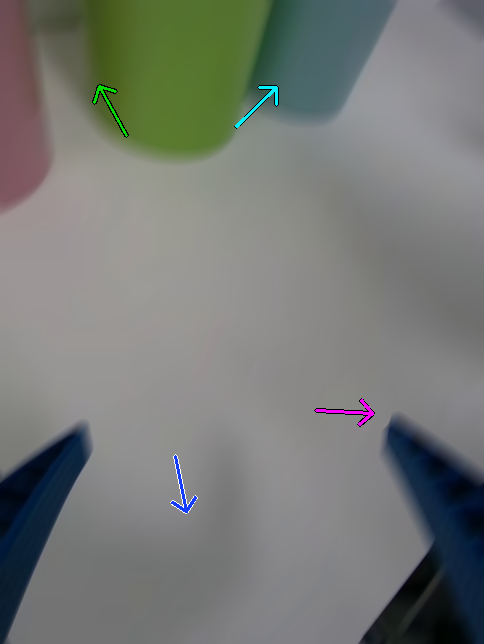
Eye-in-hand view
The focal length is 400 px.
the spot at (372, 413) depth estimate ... 28.8 cm
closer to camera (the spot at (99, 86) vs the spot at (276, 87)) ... The spot at (99, 86)
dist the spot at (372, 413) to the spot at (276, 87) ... 36.3 cm
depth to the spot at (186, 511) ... 22.5 cm
